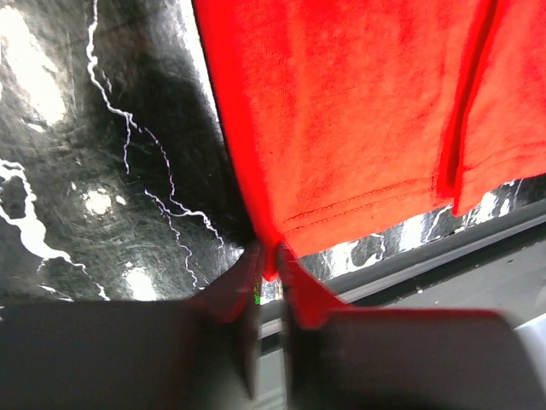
Depth estimate for the point at 124,16, please. [inches]

The camera is 3.6 inches from the point at 124,16.

How far away does the point at 43,147 sit from the point where this was shot? [inches]

It's roughly 3.9 inches from the lens.

Work out whether the point at 226,383 or the point at 411,53 is the more distant one.

The point at 411,53, by depth.

Camera-to-point at 502,168 range? [inches]

Around 6.8 inches.

